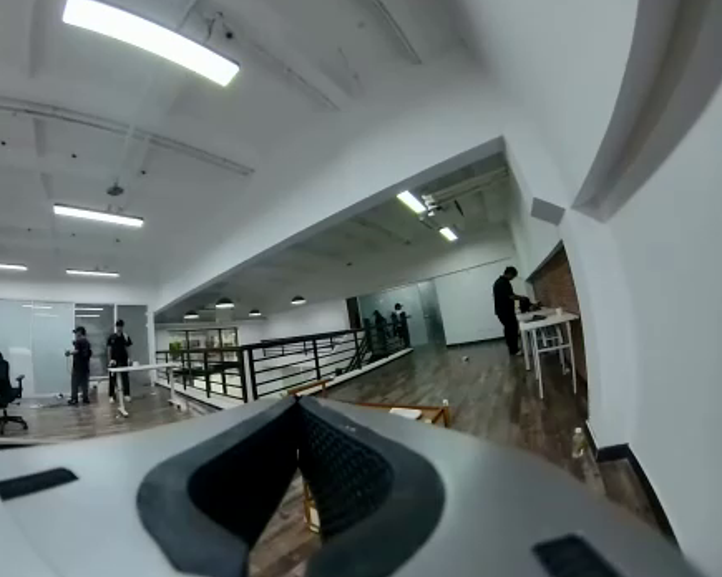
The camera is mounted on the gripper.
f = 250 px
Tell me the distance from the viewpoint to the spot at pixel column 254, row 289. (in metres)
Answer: 5.776
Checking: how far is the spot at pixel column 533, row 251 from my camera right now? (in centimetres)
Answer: 350.7
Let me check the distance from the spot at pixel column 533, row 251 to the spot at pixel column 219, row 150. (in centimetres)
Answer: 449.5
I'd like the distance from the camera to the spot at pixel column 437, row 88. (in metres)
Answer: 1.741
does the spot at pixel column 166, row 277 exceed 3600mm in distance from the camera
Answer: yes
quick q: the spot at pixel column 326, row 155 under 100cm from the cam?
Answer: no
